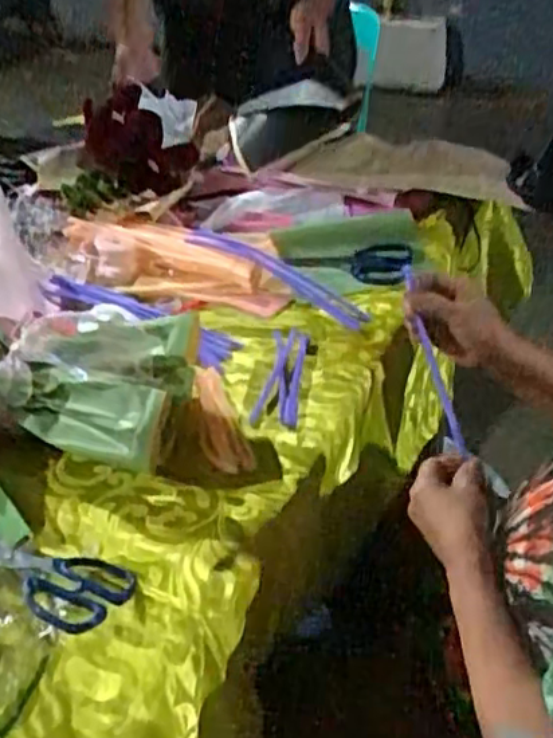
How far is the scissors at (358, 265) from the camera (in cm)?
106.3
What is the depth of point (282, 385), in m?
0.89
